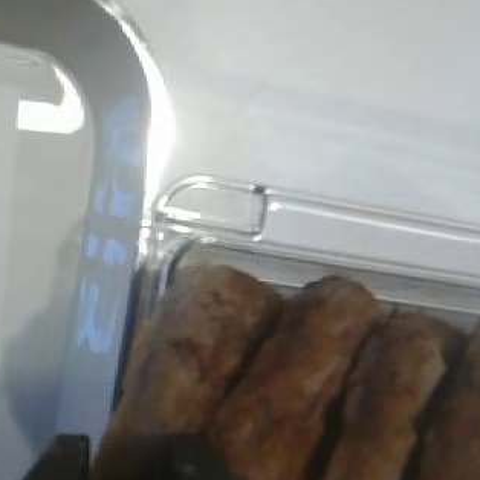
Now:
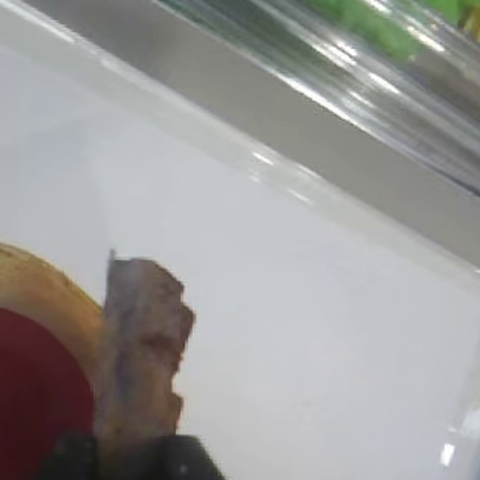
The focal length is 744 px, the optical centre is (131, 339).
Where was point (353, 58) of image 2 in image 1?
out of view
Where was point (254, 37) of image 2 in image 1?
out of view
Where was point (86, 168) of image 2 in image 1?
out of view
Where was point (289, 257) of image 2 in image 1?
out of view
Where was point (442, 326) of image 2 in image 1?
out of view
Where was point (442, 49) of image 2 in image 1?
out of view
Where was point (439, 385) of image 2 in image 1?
out of view
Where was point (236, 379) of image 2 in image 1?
out of view
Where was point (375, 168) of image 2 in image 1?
out of view
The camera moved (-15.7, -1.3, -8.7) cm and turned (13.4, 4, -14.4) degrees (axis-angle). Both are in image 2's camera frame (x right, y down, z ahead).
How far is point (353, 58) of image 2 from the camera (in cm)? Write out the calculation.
Match in image 1: out of view, so can't triangulate
Depth by eye ≈ 21.0 cm
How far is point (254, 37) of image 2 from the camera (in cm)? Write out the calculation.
Match in image 1: out of view, so can't triangulate
Depth by eye ≈ 21.6 cm
